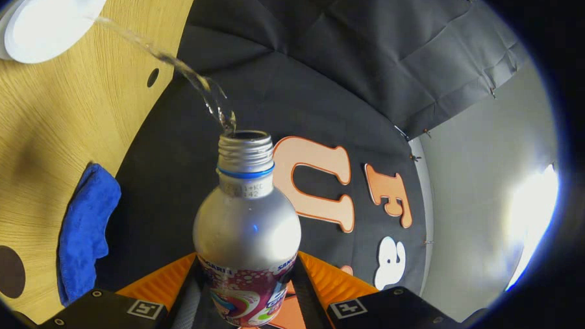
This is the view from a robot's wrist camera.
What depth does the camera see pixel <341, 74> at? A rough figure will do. 929 millimeters
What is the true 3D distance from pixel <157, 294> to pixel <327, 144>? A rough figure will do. 756 millimeters
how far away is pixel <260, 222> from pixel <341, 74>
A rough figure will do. 1022 millimeters
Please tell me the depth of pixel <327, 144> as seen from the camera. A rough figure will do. 782 millimeters
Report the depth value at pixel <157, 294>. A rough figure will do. 70 millimeters
